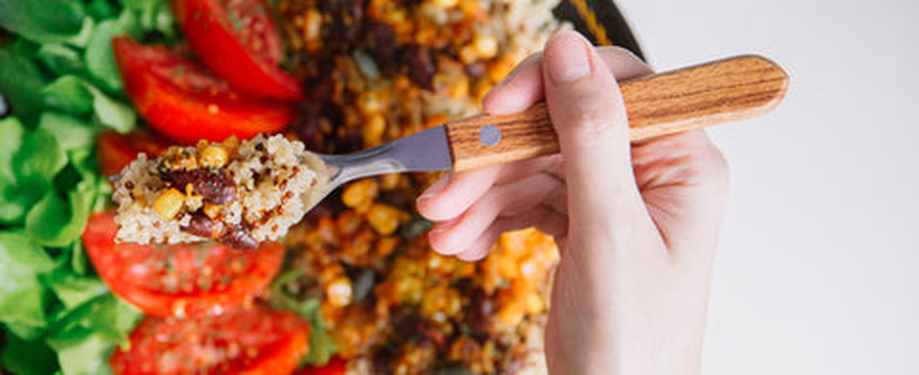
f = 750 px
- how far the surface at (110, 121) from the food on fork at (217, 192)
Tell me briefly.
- It's about 12.1 centimetres.
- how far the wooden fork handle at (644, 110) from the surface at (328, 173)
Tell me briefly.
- It's about 10.7 centimetres.
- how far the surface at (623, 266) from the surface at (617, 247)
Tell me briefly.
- It's about 0.7 centimetres.
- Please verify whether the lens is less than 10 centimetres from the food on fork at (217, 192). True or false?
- False.
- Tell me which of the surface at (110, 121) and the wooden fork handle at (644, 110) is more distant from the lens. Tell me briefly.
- The surface at (110, 121) lies farther out.
